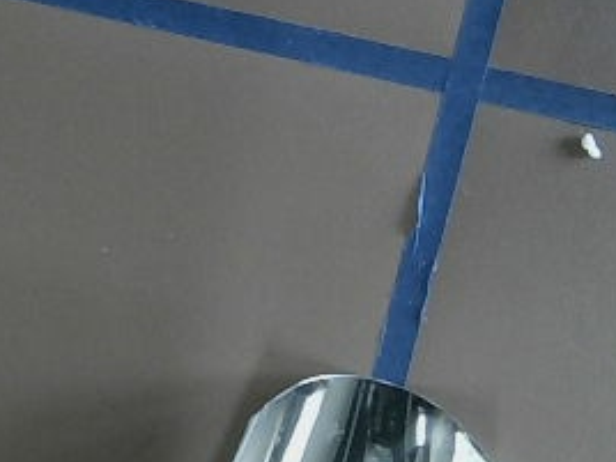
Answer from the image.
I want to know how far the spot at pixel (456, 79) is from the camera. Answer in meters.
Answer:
0.309 meters
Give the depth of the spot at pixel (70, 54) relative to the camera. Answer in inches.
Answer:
12.1 inches
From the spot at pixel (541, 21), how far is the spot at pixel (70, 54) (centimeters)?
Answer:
13.5 centimeters
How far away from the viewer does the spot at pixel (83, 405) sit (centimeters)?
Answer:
31.2 centimeters
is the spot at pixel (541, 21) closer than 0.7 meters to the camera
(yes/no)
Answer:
yes
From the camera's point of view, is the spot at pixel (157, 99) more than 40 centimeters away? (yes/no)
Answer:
no
